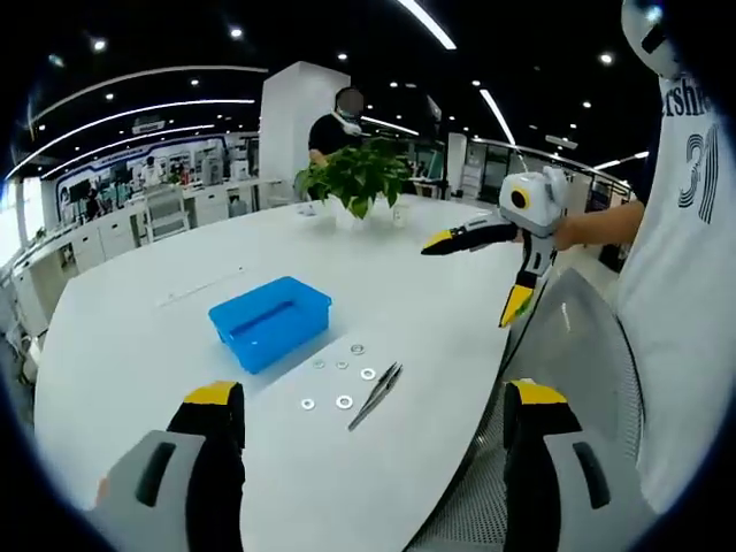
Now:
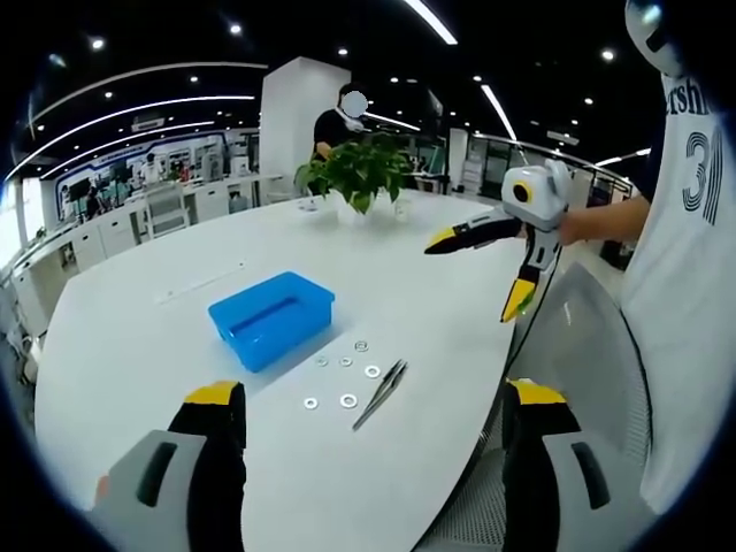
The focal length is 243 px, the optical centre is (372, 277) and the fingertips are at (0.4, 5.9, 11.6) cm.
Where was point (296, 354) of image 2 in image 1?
[294, 357]
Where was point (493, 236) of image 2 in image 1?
[490, 239]
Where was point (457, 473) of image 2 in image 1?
[450, 475]
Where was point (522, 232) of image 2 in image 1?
[519, 237]
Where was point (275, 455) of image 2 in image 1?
[273, 456]
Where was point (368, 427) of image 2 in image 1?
[363, 428]
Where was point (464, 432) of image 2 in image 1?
[458, 436]
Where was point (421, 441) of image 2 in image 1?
[415, 442]
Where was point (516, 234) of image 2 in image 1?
[513, 238]
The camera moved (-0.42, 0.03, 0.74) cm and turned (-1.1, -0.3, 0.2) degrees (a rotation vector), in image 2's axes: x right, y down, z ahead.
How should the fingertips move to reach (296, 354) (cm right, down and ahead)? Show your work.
Match in image 1: (294, 357)
Lens distortion: small
With the camera's turn undone = (294, 357) rotated by (1.1, 0.3, -0.2) degrees = (296, 352)
Parallax in y = 352 - 354 = -2 px, too small to triangulate
Depth by eye ≈ 31.4 cm
Right of the camera ≈ -10.5 cm
Down from the camera ≈ 10.8 cm
Offset = (right, down, depth) - fingertips = (-10.5, 10.8, 31.4) - (0.4, 5.9, 11.6) = (-10.9, 4.9, 19.8) cm
Between the fingers? no
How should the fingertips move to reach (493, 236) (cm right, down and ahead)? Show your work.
Match in image 1: (490, 239)
Lens distortion: small
With the camera's turn undone = (490, 239) rotated by (1.1, 0.3, -0.2) degrees = (492, 234)
Parallax in y = 234 - 236 = -2 px, too small to triangulate
Depth by eye ≈ 27.5 cm
Right of the camera ≈ 15.3 cm
Down from the camera ≈ -5.1 cm
Offset = (right, down, depth) - fingertips = (15.3, -5.1, 27.5) - (0.4, 5.9, 11.6) = (14.9, -11.0, 15.9) cm
Between the fingers? no
